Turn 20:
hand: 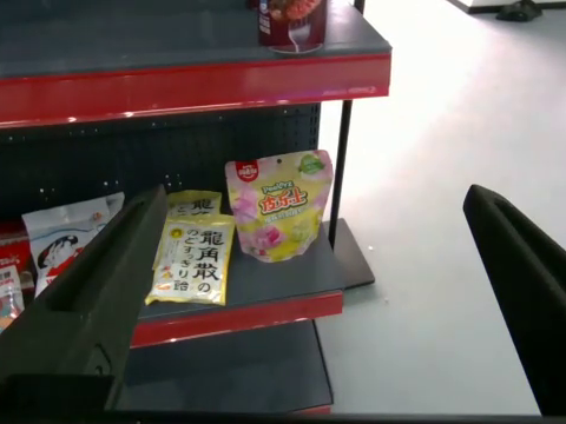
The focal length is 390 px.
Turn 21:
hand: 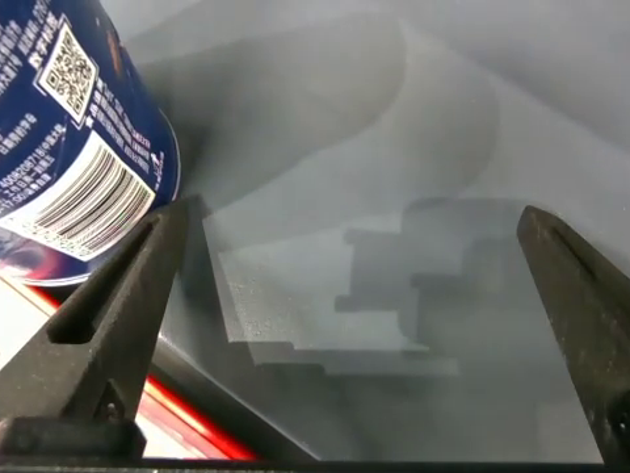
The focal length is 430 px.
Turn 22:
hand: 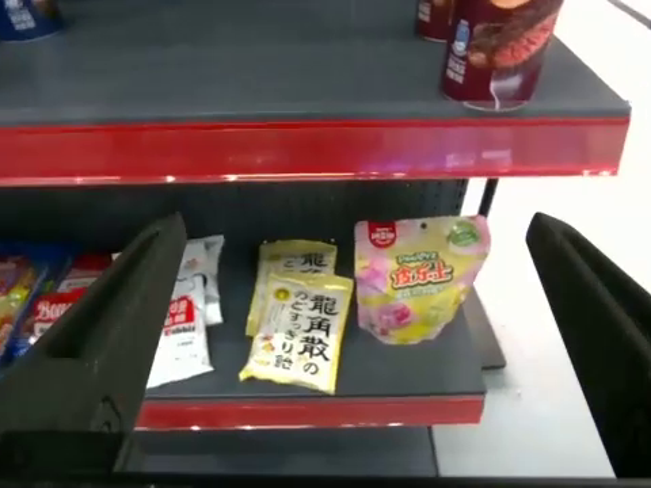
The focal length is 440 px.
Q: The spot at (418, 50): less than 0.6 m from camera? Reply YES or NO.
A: YES
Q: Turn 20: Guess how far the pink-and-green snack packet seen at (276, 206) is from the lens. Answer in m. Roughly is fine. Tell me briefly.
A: It's roughly 0.6 m from the lens.
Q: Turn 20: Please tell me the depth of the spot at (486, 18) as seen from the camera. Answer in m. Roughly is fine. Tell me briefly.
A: It's about 3.1 m away.
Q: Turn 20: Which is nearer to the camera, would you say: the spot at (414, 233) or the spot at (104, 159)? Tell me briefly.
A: The spot at (104, 159), I think.
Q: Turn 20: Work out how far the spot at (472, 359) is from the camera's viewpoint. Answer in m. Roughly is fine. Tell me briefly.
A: Around 1.1 m.
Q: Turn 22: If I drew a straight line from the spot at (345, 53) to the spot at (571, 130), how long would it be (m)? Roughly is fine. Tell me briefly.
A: It's about 0.2 m.
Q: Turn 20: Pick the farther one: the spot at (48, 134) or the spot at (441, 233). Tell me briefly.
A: The more distant is the spot at (441, 233).
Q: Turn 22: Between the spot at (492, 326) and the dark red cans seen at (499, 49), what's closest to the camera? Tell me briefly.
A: The dark red cans seen at (499, 49) is in front.
